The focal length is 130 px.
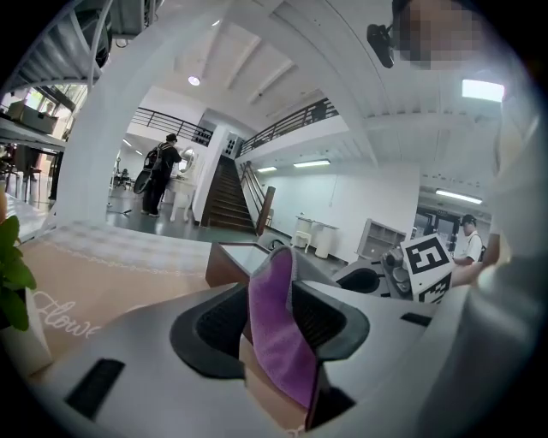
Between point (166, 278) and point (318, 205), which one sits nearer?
point (166, 278)

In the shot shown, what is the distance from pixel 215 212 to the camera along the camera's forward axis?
2.92m

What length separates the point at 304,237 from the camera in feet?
10.07

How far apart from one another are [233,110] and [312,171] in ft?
16.43

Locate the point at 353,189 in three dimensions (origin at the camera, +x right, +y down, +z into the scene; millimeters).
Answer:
(2001, -750, 2809)

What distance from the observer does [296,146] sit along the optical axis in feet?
9.55

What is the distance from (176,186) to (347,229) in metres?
3.67

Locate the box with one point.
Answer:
[242, 260]

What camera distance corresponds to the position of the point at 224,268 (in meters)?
0.21

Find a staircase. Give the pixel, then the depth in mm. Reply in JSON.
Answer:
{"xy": [224, 197], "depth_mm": 3634}

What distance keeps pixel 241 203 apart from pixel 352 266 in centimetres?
388.2

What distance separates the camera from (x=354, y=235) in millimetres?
2647

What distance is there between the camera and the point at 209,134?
17.523 ft

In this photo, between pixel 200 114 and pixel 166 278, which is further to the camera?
pixel 200 114

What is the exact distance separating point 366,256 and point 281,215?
302.1 centimetres

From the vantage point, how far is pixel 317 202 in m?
3.54

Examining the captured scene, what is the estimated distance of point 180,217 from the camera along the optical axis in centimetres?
244.5

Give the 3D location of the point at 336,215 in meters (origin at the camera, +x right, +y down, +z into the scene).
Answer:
(1.650, -0.125, 3.043)

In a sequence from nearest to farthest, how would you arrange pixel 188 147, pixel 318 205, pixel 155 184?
1. pixel 155 184
2. pixel 188 147
3. pixel 318 205
